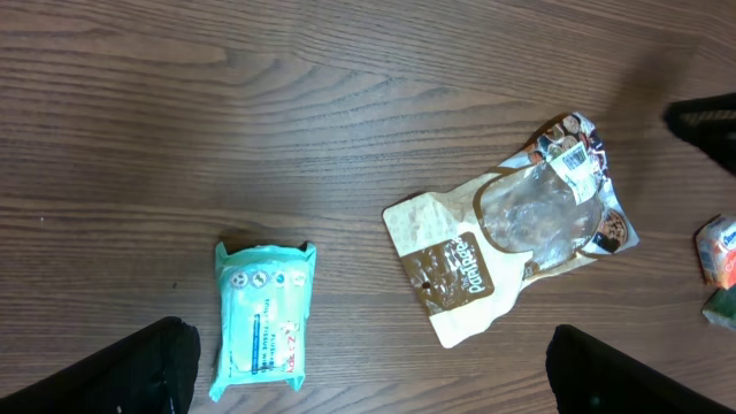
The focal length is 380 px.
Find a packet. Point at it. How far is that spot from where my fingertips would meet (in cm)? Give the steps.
Where the fingertips would meet: at (366, 340), depth ~ 9.5 cm
Packet: at (267, 274), depth ~ 29.2 cm
Ahead = object depth - fingertip depth = 29.2 - 9.5 = 19.7 cm
Right of the fingertips ~ -7.9 cm
Down from the fingertips ~ 1.8 cm
Total distance = sqrt(ahead**2 + right**2 + down**2) = sqrt(19.7**2 + (-7.9)**2 + 1.8**2) = 21.3 cm
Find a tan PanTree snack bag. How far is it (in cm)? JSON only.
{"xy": [489, 236], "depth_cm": 36.7}
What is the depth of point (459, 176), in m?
0.350
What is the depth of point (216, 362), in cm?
30.9
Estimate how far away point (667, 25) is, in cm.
39.3
